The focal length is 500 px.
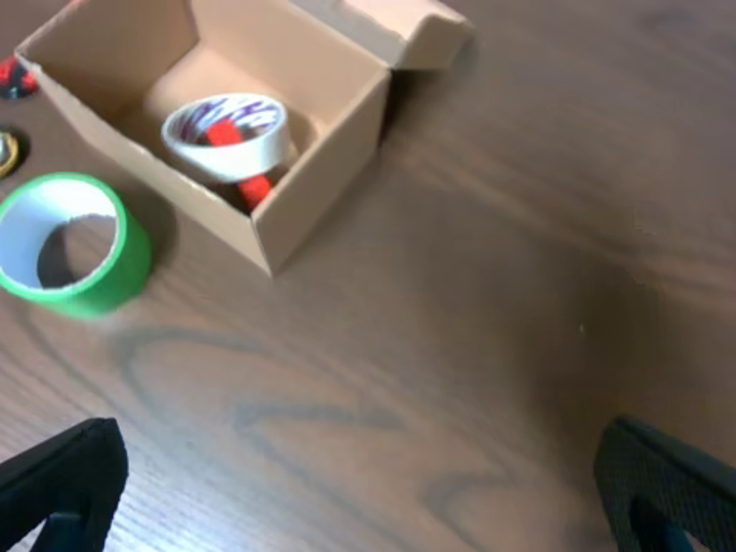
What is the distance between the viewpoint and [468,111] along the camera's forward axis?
16.73 inches

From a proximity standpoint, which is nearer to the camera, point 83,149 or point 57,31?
point 57,31

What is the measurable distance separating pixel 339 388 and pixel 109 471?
25.9 cm

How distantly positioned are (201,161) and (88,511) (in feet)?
0.956

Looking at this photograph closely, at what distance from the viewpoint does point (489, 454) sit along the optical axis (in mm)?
339

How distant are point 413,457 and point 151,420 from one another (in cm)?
17.7

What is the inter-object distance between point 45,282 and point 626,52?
1.727 ft

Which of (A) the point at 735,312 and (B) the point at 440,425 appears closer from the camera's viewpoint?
(B) the point at 440,425

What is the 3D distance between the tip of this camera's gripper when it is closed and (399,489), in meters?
0.257

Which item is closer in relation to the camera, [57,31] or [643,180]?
[57,31]

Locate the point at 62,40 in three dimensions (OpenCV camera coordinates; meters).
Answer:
(-0.196, -0.151, 0.311)

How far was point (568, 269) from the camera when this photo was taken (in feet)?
1.267

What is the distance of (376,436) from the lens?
337mm

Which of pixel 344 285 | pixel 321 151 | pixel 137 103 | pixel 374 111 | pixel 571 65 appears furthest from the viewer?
pixel 571 65

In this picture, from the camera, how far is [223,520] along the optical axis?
0.314 meters

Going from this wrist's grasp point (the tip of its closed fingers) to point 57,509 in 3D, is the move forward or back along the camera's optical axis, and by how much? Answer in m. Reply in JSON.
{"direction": "back", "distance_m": 0.019}

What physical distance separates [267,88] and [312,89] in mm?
57

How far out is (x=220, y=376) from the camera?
34.1cm

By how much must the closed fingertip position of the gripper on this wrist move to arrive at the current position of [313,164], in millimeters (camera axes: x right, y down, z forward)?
(-31, -101, 203)

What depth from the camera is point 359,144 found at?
1.167 feet

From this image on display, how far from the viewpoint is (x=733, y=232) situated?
40.8 centimetres

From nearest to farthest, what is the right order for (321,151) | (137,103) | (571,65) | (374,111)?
(321,151) → (374,111) → (137,103) → (571,65)

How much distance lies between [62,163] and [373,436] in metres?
0.315

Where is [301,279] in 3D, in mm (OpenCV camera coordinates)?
(-49, 3, 367)

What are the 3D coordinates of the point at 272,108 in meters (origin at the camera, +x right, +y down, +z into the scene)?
(-0.069, -0.120, 0.354)

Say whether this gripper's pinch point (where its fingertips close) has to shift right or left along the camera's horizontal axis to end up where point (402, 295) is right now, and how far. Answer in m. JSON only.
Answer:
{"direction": "right", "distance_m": 0.028}

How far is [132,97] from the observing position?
39.5 centimetres
